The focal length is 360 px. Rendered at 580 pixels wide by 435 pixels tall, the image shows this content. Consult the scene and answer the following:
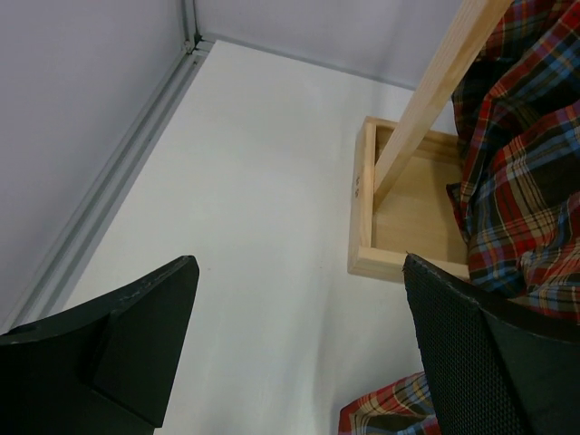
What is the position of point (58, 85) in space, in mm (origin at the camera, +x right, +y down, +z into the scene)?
(-259, -145, 384)

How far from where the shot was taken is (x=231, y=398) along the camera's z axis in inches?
14.05

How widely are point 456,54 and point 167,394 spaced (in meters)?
0.31

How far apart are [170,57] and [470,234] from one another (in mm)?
565

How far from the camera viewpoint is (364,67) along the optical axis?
66.7 centimetres

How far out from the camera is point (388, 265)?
41.4 cm

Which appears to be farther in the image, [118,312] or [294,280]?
[294,280]

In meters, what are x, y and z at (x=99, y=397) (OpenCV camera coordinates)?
(-0.044, 0.040, 0.079)

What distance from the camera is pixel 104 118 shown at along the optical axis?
1.575 feet

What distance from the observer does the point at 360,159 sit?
19.82 inches

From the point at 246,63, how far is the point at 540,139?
1.566 feet

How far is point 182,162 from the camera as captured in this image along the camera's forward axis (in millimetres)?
499

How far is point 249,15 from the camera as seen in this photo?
0.64m

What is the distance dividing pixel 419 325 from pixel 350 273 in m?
0.31

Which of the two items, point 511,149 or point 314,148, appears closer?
point 511,149

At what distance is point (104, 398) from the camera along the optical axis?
81 millimetres

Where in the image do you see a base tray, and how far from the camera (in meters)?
(362,227), 0.423 meters

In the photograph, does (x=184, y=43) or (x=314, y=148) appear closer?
(x=314, y=148)
